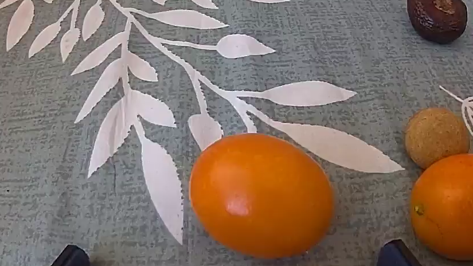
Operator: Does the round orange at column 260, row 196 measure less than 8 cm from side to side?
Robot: Yes
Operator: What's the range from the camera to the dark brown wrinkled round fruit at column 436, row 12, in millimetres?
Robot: Somewhere near 162 mm.
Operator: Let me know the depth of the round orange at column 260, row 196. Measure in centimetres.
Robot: About 9.2 cm.
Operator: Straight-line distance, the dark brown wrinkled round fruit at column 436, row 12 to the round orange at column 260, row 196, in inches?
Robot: ~6.0 in
